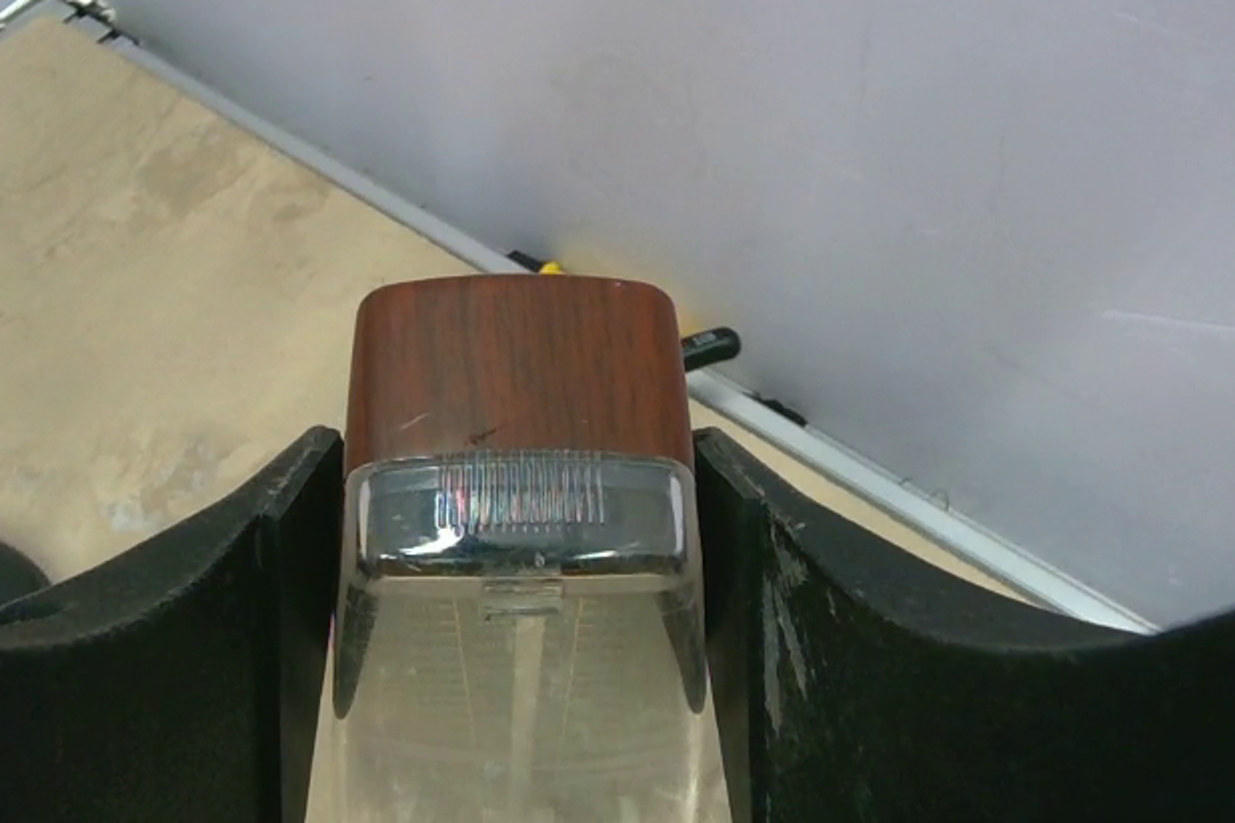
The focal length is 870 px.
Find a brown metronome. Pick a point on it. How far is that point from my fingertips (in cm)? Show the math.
Where the fingertips would meet: at (519, 445), depth ≈ 15.0 cm
Brown metronome: at (515, 373), depth ≈ 10.8 cm
Forward = object depth - fingertip depth = 10.8 - 15.0 = -4.2 cm
Right of the fingertips ≈ 0.0 cm
Down from the fingertips ≈ -1.3 cm
Straight-line distance = √(forward² + right² + down²) = √((-4.2)² + 0.0² + (-1.3)²) = 4.4 cm
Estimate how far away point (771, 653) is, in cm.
9.6
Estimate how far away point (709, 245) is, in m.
0.312
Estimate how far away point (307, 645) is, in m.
0.113
